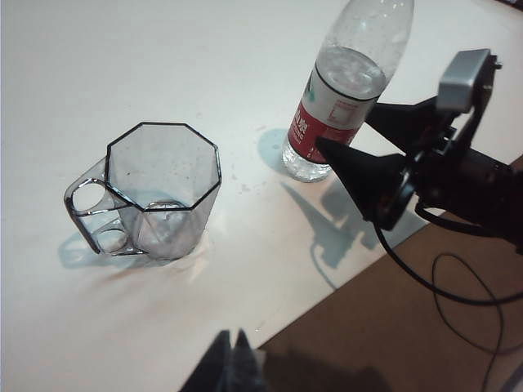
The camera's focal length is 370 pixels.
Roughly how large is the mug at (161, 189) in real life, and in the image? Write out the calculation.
Real size ≈ 9.4 cm
Edge pixels: (73, 183), (216, 194)
Apparent size = sqrt((216 - 73)^2 + (194 - 183)^2) = 143 px
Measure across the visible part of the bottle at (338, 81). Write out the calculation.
Real size ≈ 5.9 cm
Edge pixels: (313, 69), (376, 100)
Apparent size = sqrt((376 - 313)^2 + (100 - 69)^2) = 70 px
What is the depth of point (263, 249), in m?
0.355
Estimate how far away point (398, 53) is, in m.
0.286
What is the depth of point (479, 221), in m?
0.318
